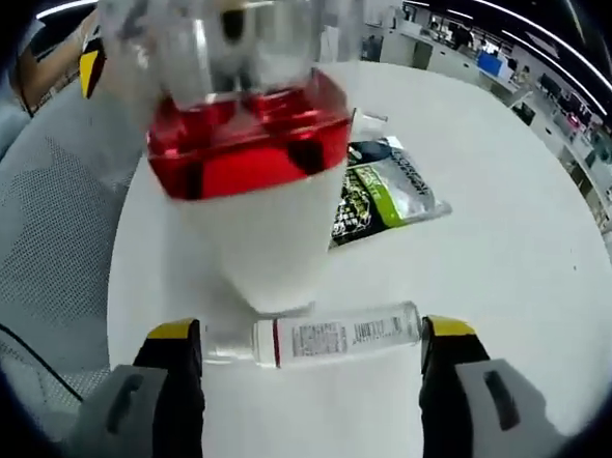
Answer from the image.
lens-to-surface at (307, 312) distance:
135 millimetres
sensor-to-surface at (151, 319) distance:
124 millimetres
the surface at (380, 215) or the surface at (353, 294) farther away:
the surface at (380, 215)
